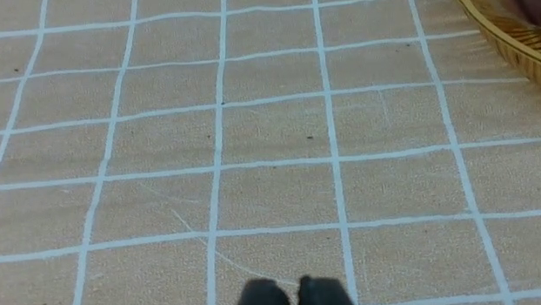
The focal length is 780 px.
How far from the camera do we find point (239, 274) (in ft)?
0.884

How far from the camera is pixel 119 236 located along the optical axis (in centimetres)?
28.8

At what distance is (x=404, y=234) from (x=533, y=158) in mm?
63

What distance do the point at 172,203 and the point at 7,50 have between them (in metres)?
0.148

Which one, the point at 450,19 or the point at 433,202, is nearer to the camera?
the point at 433,202

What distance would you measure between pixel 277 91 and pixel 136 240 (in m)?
0.097

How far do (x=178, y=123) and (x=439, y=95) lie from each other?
0.364ft

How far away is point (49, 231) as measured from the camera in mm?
294

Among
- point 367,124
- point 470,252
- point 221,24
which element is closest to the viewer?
point 470,252

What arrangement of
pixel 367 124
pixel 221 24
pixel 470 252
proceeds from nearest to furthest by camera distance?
1. pixel 470 252
2. pixel 367 124
3. pixel 221 24

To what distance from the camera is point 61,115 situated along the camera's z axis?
1.135 feet

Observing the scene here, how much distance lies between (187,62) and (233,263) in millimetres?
126

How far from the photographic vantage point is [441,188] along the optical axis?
0.950 feet

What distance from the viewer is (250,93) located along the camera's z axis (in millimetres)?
344

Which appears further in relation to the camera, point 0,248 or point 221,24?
point 221,24

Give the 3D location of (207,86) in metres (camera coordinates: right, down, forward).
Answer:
(-0.028, -0.029, 0.351)

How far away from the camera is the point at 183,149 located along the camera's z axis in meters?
0.321

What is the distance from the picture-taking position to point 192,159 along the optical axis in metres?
0.316

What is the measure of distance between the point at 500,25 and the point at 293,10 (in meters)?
0.102

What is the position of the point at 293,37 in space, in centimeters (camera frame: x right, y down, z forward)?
(1.1, -5.5, 37.3)

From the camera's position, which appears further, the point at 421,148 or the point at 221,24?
the point at 221,24

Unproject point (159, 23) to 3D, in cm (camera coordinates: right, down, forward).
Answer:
(-5.6, -6.4, 39.3)

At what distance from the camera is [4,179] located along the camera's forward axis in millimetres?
318
